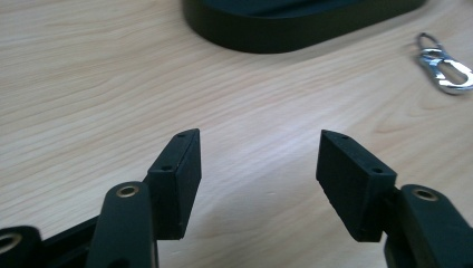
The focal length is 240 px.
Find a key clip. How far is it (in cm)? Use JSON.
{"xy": [434, 57], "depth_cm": 19.4}
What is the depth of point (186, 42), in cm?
20.5
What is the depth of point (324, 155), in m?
0.10
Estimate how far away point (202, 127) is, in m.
0.15
